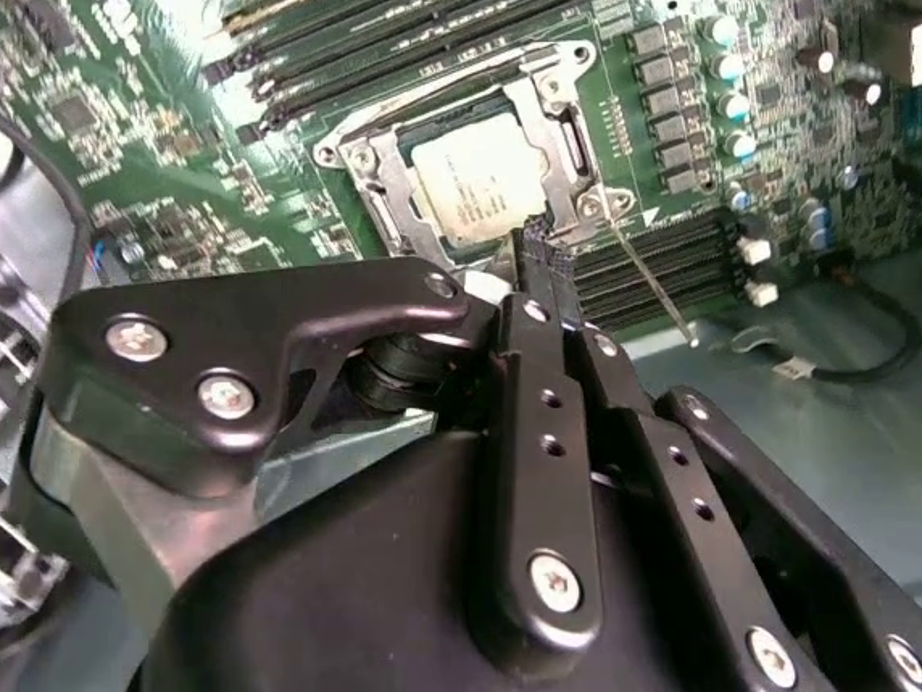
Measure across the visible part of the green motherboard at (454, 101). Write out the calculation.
True span ≈ 31.3 cm
Edges: (0, 101), (906, 101)
Apparent span = 906 − 0 = 906 px
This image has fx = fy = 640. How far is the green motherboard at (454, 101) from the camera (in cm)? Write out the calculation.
Distance from the camera = focal length × true span / apparent span = 640 × 31.3 / 906 = 22.1 cm
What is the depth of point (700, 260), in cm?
25.0
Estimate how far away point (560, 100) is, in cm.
21.6
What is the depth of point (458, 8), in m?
0.201
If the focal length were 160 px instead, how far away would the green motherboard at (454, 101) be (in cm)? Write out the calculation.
Distance from the camera = focal length × true span / apparent span = 160 × 31.3 / 906 = 5.5 cm
